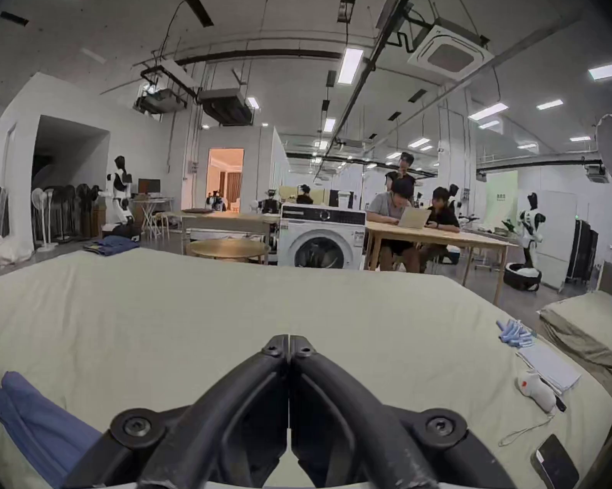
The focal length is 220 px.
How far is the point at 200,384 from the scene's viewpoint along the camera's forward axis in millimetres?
281

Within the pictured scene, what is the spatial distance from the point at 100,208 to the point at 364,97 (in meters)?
9.029

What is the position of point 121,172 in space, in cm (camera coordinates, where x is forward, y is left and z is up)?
(266.0, 305.6, 120.9)

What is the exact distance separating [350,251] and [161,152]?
6.214m

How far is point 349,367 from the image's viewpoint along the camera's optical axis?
377mm

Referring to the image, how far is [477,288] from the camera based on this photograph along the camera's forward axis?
8.212ft

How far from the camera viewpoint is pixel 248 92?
686.4 cm

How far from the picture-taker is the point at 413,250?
6.667 feet

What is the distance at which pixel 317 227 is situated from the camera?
1.453m

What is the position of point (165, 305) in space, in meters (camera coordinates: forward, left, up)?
(0.497, 0.378, -0.170)

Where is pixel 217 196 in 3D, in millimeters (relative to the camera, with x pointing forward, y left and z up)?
(3492, 1516, 819)

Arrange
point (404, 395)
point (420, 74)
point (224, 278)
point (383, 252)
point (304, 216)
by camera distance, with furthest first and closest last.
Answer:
point (420, 74), point (383, 252), point (304, 216), point (224, 278), point (404, 395)

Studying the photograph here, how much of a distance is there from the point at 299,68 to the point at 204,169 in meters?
4.417

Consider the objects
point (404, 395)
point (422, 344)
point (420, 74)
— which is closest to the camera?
point (404, 395)

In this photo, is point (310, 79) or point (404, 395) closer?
point (404, 395)

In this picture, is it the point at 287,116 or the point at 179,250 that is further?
the point at 287,116

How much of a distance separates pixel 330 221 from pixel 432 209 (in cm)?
159.6

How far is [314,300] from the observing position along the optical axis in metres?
0.678

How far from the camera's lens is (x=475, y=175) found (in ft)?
17.135

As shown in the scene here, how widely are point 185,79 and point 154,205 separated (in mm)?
2898

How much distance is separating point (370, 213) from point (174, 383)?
2067mm

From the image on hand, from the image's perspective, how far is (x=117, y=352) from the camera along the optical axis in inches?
10.91

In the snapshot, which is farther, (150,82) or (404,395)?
(150,82)
